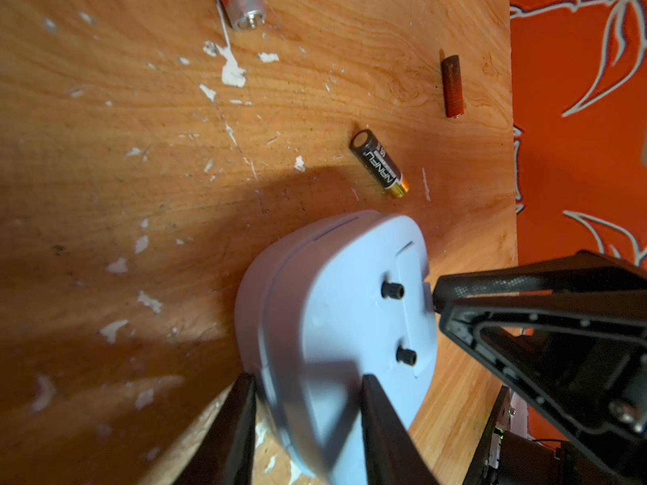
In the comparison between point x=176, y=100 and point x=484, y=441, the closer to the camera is point x=176, y=100.
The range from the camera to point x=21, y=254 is 6.3 cm.
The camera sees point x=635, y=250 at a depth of 46.7 cm.
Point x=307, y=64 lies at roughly 12.8 cm from the camera.
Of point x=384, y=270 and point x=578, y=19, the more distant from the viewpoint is point x=578, y=19.
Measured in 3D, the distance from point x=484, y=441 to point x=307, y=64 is 44.4 cm.
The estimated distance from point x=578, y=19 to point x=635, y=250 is 37.4 cm.
